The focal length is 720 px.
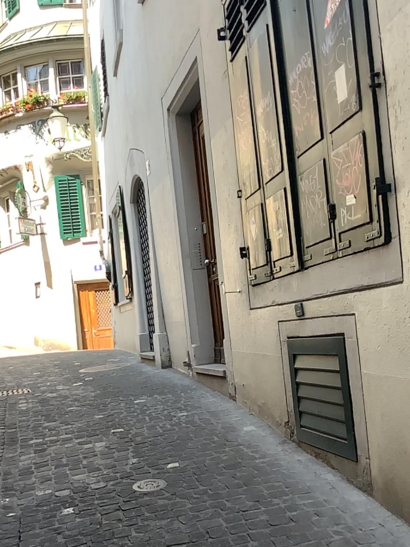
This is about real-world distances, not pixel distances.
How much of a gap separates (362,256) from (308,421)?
128 centimetres

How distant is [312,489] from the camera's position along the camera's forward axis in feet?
11.7

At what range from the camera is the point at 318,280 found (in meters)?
3.84

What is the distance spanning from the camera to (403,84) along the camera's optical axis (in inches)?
109

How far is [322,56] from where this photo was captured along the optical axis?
11.6 ft

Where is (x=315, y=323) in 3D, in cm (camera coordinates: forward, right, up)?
(394, 60, -28)

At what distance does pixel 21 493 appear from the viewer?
391 centimetres

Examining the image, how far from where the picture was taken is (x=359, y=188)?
3.24 meters

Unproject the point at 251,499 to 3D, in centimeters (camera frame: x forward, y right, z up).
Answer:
(352, 23, -112)

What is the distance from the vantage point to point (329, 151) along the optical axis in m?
3.54

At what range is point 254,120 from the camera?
453 centimetres

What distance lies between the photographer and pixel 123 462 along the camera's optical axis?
14.3 feet

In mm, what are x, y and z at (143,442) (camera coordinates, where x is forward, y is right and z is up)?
(4782, -415, -1137)
